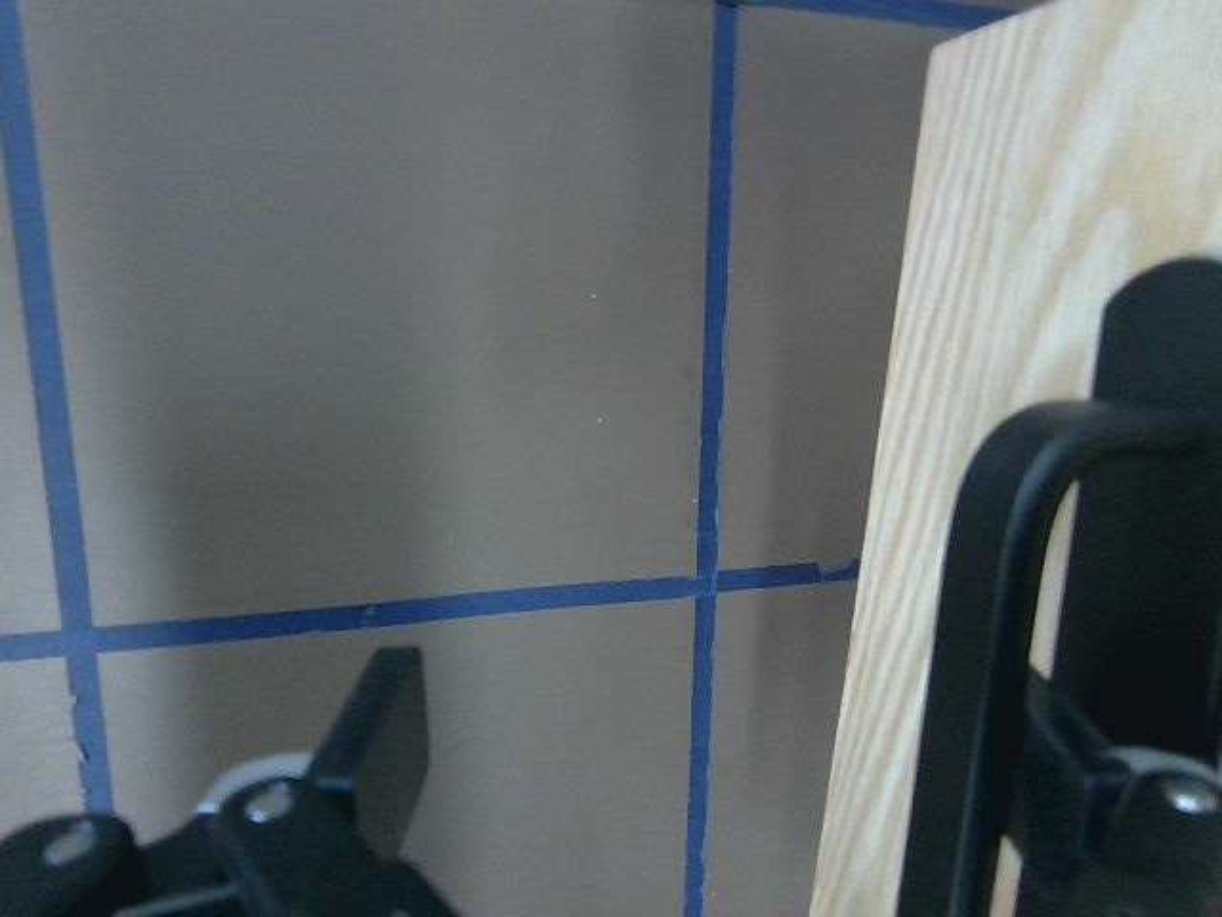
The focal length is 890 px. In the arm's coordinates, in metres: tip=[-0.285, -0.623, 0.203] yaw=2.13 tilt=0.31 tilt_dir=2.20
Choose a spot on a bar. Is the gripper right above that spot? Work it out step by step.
Bar: at (995, 650)
Spot straight below the gripper: (509, 467)
Error right in the image ≈ 0.029 m
Error up in the image ≈ 0.017 m (measured parallel to the ground, though from here the point appears below the landing spot)
Image right, in the arm's axes = (cos(yaw), sin(yaw)) = (cos(2.13), sin(2.13)) = (-0.531, 0.848)
Image up, in the arm's axes = (-sin(yaw), cos(yaw)) = (-0.848, -0.531)
Move = error right × image right + error up × image up = 0.029 × (-0.531, 0.848) + 0.017 × (-0.848, -0.531) = (-0.030, 0.016) m
Goal = tip + move = (-0.285, -0.623) + (-0.030, 0.016) = (-0.315, -0.607) m
Distance to move = √((-0.030)² + 0.016²) = 0.034 m
Lined up (within 0.02 m)? 0.034 ≥ 0.02, so no
